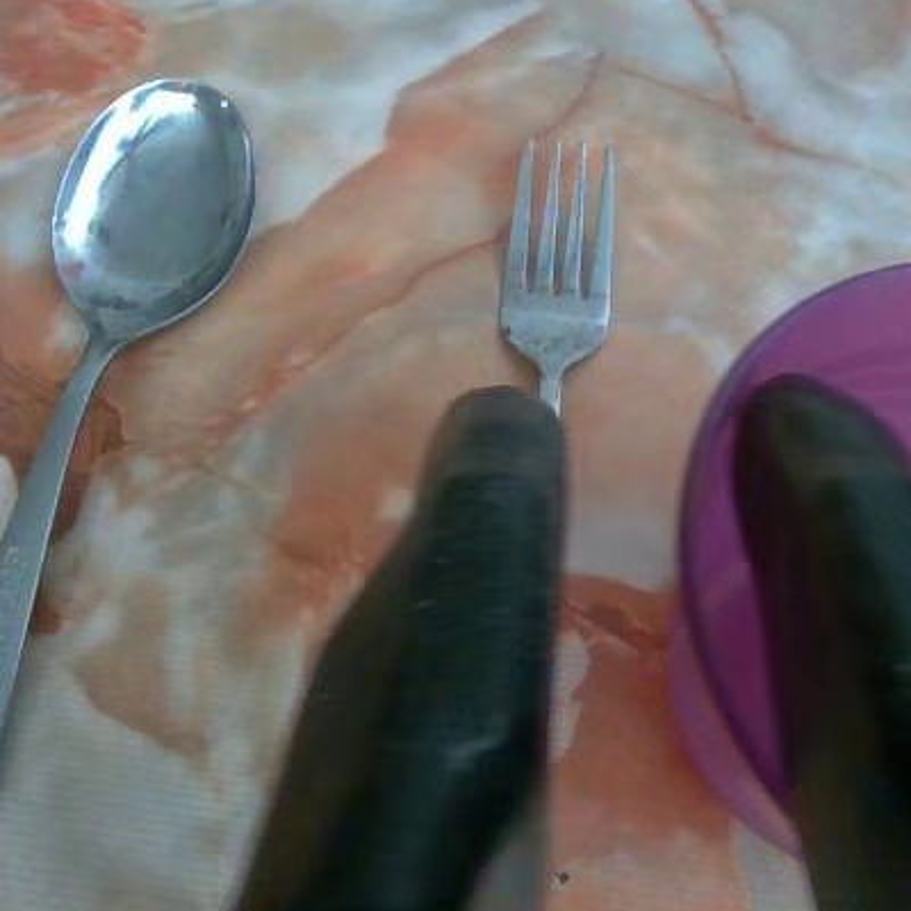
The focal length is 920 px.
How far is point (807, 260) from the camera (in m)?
0.22
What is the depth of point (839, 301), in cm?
13.2
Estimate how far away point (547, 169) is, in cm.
22.9
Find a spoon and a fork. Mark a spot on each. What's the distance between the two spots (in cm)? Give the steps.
Spoon: at (156, 197), depth ≈ 19.3 cm
Fork: at (554, 317), depth ≈ 20.5 cm
Difference in the image plane ≈ 8.7 cm
Depth difference = 20.5 - 19.3 = 1.2 cm
Total distance = √(difference in the image plane² + depth difference²) = √(8.7² + 1.2²) = 8.8 cm
